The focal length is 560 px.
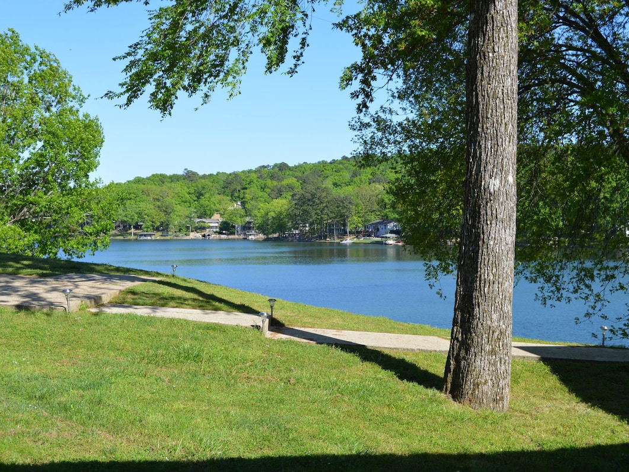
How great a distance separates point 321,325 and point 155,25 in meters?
6.85

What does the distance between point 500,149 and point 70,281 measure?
10716 mm

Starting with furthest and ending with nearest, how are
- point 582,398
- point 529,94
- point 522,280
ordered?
point 522,280 → point 529,94 → point 582,398

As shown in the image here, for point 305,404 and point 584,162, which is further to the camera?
point 584,162

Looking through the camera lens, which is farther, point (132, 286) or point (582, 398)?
point (132, 286)

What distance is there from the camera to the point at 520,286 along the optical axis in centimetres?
3807

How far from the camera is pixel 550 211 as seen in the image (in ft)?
43.1

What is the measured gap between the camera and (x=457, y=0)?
9.84m

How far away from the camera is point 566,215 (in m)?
13.0

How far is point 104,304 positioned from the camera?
37.7ft

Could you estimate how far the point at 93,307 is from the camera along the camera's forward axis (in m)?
10.9

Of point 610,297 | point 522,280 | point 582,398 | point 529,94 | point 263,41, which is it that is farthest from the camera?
point 522,280

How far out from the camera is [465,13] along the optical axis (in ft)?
34.8

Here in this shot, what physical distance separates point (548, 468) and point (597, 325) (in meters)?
20.6

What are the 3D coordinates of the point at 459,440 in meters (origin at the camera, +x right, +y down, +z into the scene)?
(1.47, 2.09, 5.75)

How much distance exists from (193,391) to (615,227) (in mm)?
10531

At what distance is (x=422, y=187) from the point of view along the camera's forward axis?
13.6 metres

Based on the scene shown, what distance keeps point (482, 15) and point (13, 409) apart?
6.84 meters

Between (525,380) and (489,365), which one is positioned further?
(525,380)

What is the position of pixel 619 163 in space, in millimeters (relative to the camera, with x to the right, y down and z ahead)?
(6272, -1486, 11606)

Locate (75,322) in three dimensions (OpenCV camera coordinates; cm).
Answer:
(-397, 143, 935)

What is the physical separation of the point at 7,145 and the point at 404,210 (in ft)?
60.0

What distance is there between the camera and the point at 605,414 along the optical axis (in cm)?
711
